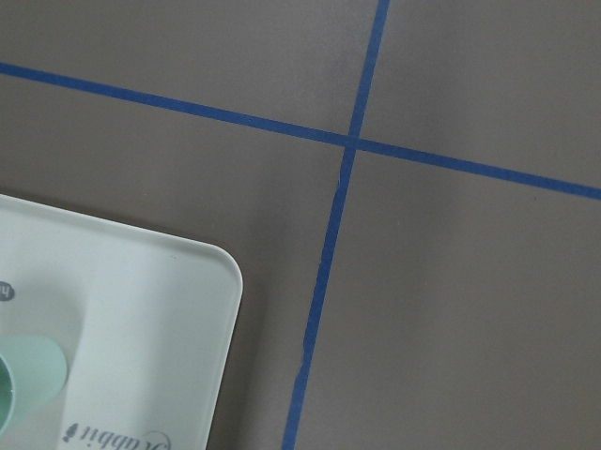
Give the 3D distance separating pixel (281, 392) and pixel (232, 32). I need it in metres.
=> About 0.32 metres.
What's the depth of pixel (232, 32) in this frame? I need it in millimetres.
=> About 395 millimetres.
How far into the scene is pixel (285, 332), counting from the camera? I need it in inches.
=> About 14 inches.
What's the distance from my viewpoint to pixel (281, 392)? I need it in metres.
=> About 0.36 metres.
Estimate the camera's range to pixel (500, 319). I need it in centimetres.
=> About 37 centimetres.
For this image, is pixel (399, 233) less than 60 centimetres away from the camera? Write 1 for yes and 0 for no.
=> 1
